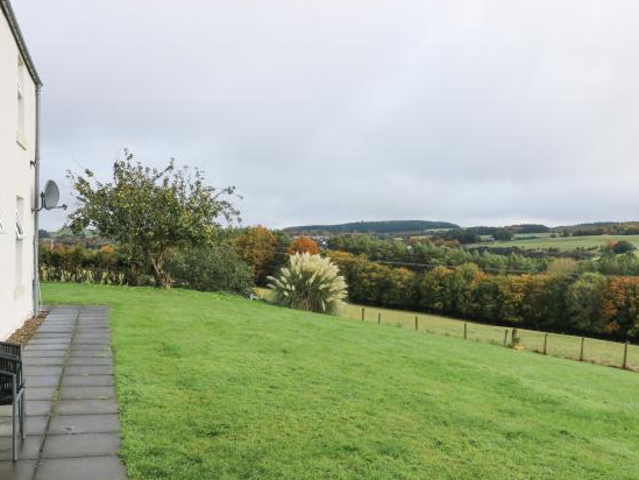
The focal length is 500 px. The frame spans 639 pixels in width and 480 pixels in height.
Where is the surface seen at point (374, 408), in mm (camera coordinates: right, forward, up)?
(536, 4846, -1654)

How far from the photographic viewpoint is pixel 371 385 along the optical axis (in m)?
5.82

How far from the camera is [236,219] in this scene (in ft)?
60.8

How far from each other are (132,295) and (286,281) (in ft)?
16.1

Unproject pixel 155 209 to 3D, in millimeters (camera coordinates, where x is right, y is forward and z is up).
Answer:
(-5675, 17202, 1053)

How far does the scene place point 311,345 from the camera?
321 inches

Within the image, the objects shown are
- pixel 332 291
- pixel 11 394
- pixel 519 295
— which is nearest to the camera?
pixel 11 394

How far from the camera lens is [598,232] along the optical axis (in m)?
60.3

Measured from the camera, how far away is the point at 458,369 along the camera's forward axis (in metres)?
7.22

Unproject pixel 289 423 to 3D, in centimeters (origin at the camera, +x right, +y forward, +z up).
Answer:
(-26, 418, -156)

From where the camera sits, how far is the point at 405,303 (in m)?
51.4

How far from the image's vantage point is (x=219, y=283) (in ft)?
65.0

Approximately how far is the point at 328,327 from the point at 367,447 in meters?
7.07

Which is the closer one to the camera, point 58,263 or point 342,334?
point 342,334

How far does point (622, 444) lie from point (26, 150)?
9.65 m

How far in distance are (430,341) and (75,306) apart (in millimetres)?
7889

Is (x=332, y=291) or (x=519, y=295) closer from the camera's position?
(x=332, y=291)

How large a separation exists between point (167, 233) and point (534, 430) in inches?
582

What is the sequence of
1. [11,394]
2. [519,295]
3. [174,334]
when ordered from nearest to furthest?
[11,394]
[174,334]
[519,295]

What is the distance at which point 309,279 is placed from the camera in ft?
53.5

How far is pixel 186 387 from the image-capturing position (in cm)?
510

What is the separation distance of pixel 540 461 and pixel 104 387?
13.5ft

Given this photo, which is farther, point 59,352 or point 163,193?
point 163,193
